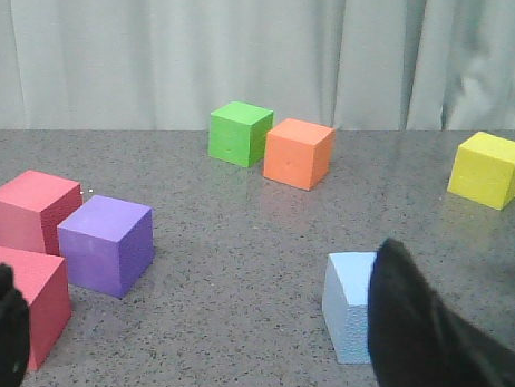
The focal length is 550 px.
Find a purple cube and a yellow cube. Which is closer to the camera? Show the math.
Purple cube: at (107, 234), depth ≈ 45.6 cm
Yellow cube: at (492, 164), depth ≈ 60.5 cm
Comparison: 45.6 < 60.5
Answer: purple cube
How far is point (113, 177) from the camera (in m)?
0.67
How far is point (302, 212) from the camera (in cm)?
60.8
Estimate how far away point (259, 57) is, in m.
0.76
